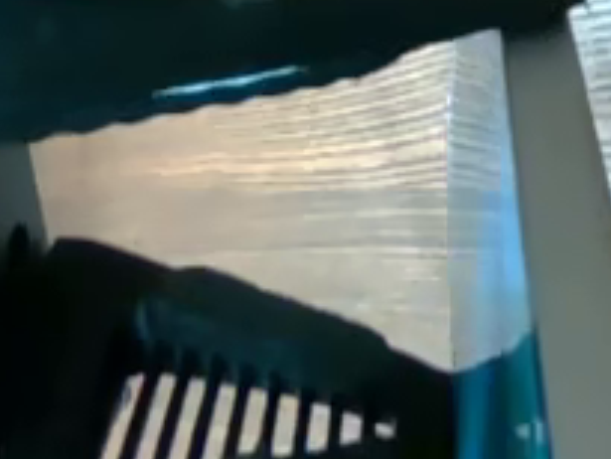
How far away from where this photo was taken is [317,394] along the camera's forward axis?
15.1 centimetres

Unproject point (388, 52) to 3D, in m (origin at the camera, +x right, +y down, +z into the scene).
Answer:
(0.008, -0.017, 0.090)

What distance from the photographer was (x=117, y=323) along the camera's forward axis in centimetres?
16.3

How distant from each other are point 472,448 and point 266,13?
0.071m

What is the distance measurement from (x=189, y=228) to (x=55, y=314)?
0.861 ft

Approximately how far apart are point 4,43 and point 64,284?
0.311 feet

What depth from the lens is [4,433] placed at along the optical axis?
0.150 meters

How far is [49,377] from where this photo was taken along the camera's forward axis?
0.512 ft

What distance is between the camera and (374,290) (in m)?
0.287

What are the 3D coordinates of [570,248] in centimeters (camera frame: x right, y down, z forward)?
(2.2, 0.2, 7.8)

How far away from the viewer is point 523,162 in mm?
84

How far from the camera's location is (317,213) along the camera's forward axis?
0.322m

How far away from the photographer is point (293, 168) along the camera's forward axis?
1.116 feet

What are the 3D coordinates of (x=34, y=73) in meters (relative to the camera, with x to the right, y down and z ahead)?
(-0.021, -0.013, 0.081)

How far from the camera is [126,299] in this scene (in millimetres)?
166

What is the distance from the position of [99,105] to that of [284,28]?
17 mm
